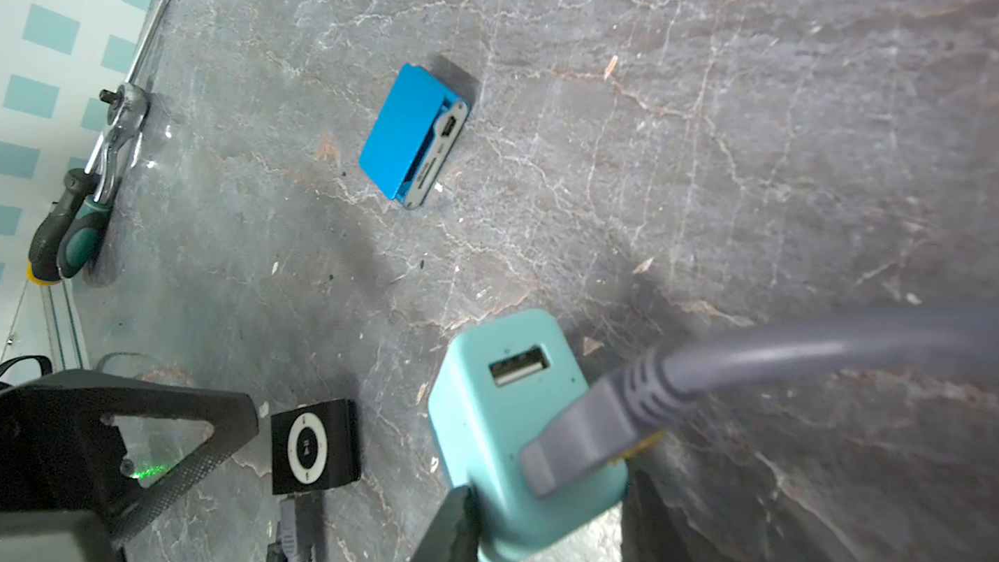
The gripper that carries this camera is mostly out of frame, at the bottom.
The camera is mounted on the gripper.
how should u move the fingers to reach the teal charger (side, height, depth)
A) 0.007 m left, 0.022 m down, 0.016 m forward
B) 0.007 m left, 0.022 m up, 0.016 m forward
B
